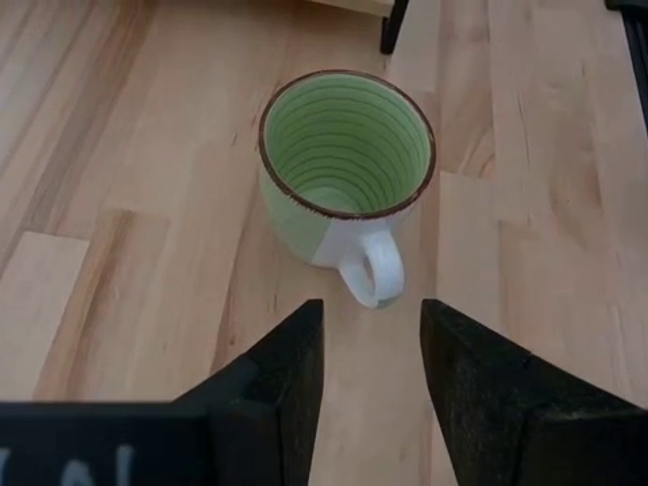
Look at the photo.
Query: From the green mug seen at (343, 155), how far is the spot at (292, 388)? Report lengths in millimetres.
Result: 218 millimetres
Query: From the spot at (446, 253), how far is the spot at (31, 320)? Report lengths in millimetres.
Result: 271 millimetres
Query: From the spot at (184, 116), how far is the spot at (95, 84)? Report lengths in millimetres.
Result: 72 millimetres
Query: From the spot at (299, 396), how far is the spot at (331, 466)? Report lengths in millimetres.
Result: 207 millimetres
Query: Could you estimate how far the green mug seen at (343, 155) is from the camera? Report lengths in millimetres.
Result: 269 millimetres
